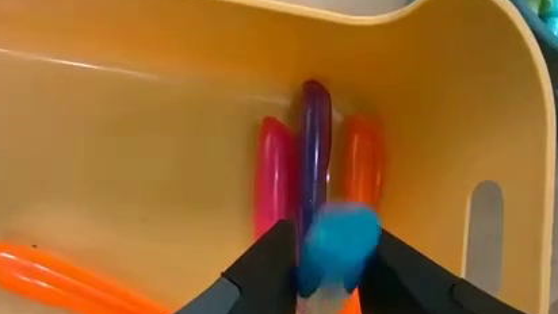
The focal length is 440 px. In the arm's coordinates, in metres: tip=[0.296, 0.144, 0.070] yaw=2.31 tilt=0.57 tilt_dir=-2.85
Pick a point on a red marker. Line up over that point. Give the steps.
Red marker: at (272, 177)
Where the gripper would land: (276, 242)
Offset right in the image ≈ -0.004 m
Offset up in the image ≈ 0.022 m
Image right, in the arm's axes = (cos(yaw), sin(yaw)) = (cos(2.31), sin(2.31)) = (-0.674, 0.739)
Image up, in the arm's axes = (-sin(yaw), cos(yaw)) = (-0.739, -0.674)
Move = offset right · image right + offset up · image up = -0.004 · (-0.674, 0.739) + 0.022 · (-0.739, -0.674) = (-0.014, -0.018) m
Goal = tip + move = (0.296, 0.144) + (-0.014, -0.018) = (0.282, 0.126) m
Distance to move = √((-0.014)² + (-0.018)²) = 0.023 m
Already lined up (within 0.02 m)? 0.023 ≥ 0.02, so no
